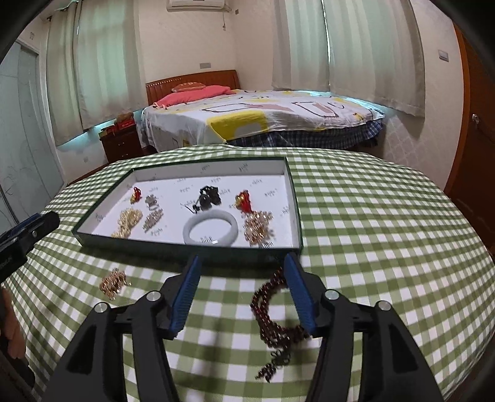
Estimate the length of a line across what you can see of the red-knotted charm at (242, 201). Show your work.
True size ≈ 3.2 cm
Endpoints: (240, 192), (245, 213)
Apparent size = √((245 − 240)² + (213 − 192)²) = 22 px
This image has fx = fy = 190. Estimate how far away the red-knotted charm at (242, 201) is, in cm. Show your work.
Distance = focal length × true size / apparent size = 190 × 3.2 / 22 = 27.6 cm
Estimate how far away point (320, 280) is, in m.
0.085
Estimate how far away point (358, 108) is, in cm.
104.6
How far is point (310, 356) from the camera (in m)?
0.113
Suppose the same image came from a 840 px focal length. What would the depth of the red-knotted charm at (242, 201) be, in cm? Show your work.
Distance = focal length × true size / apparent size = 840 × 3.2 / 22 = 122.2 cm
